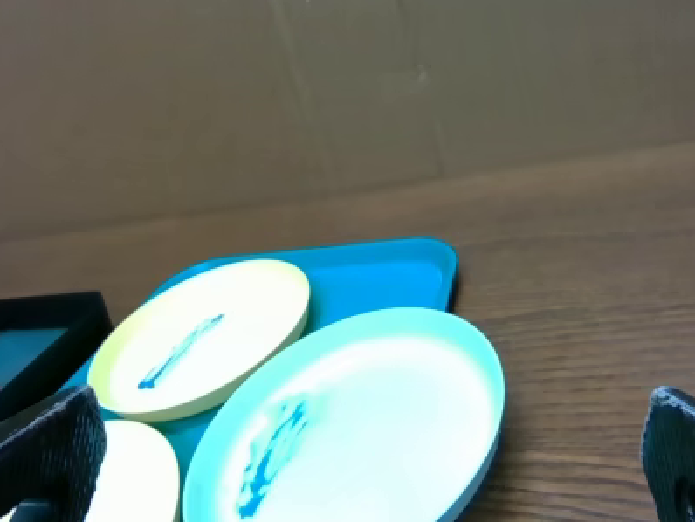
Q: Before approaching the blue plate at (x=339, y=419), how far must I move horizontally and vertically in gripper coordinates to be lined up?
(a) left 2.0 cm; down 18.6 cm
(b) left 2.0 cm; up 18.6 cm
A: a
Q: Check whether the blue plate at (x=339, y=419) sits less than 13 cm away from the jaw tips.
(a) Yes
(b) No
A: b
